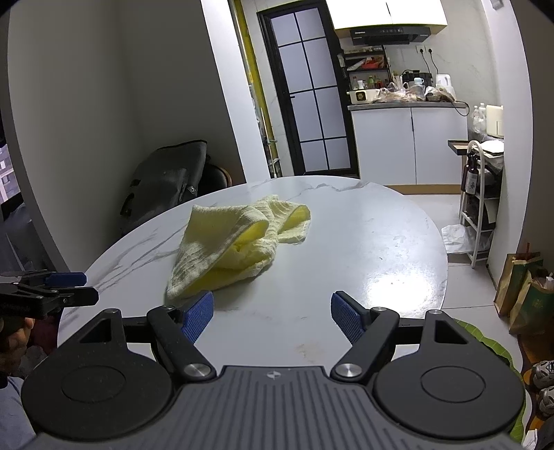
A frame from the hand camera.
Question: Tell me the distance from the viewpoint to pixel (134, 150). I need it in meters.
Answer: 0.986 meters

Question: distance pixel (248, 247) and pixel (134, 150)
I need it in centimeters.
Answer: 100.6 centimeters

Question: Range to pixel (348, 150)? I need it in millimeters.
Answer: 2426 millimeters

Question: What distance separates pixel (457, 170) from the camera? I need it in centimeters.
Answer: 164.3 centimeters

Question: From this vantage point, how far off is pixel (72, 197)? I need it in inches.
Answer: 28.5 inches

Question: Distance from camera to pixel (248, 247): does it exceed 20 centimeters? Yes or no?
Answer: yes

